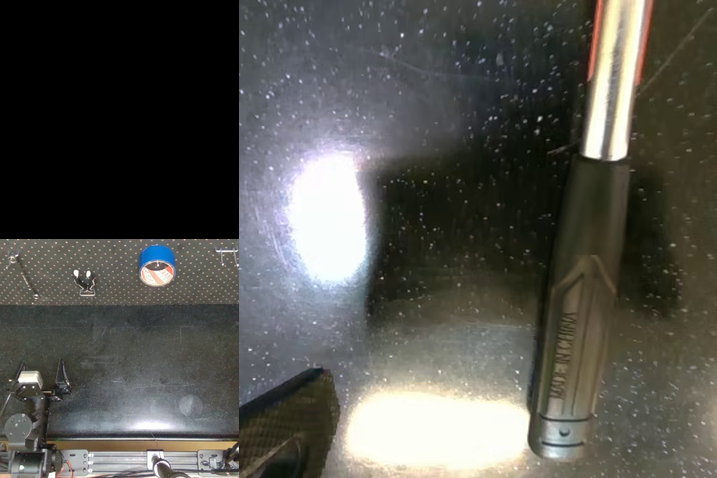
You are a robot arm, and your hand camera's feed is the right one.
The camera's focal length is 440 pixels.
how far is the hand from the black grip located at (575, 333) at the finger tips About 14 millimetres straight-line.
